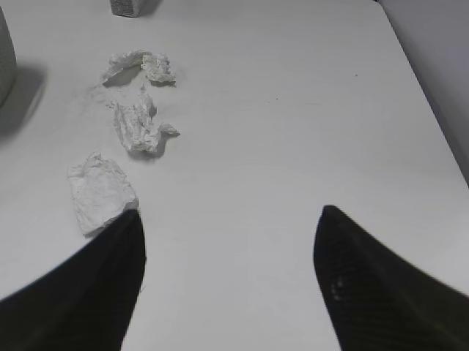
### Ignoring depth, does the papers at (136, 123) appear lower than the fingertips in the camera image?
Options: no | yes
no

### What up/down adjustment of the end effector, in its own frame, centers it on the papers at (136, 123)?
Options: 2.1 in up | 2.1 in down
2.1 in down

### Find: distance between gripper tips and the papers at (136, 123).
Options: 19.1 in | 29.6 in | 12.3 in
12.3 in

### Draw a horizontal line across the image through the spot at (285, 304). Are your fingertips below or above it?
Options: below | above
above

